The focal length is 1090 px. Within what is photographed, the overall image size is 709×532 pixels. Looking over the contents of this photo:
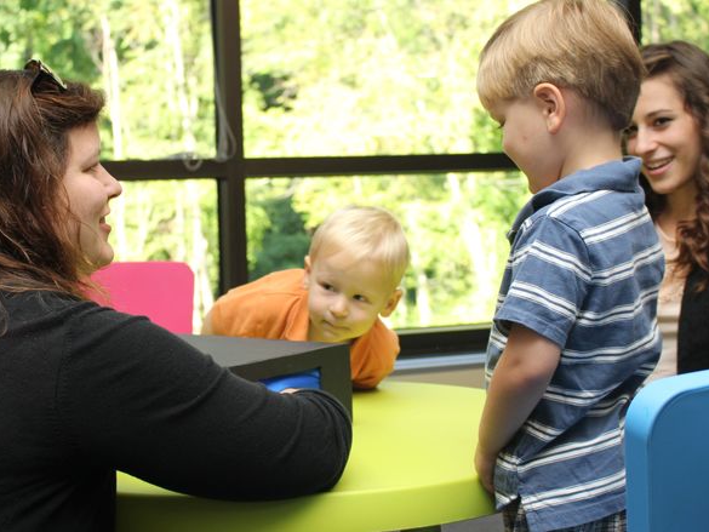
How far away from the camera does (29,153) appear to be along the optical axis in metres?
1.25

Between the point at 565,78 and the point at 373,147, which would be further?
the point at 373,147

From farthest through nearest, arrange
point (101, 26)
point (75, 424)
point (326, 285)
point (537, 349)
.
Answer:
1. point (101, 26)
2. point (326, 285)
3. point (537, 349)
4. point (75, 424)

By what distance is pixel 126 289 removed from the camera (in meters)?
2.75

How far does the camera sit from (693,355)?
2218 millimetres

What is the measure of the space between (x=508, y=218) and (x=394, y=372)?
35.0 inches

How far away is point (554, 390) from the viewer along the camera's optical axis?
1.40 meters

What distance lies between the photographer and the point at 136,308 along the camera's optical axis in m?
2.75

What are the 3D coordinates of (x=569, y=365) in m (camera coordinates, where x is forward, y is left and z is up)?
(1.39, -0.27, -0.13)

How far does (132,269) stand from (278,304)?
67cm

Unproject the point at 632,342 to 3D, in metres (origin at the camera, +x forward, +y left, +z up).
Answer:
(1.42, -0.36, -0.10)

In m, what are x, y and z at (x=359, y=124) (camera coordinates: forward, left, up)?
(4.38, -0.02, 0.57)

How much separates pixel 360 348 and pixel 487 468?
0.74m

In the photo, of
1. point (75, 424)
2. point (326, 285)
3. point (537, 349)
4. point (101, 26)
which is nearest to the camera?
point (75, 424)

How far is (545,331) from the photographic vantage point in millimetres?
1316

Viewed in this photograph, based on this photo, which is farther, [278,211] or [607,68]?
[278,211]

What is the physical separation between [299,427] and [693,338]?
4.01 feet

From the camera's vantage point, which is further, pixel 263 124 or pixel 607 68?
pixel 263 124

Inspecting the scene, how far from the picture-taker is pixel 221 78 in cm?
411

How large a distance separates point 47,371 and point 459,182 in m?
3.56

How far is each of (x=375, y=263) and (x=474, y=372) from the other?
2.37 meters

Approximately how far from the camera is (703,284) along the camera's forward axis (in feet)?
7.30

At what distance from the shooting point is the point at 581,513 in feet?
4.54
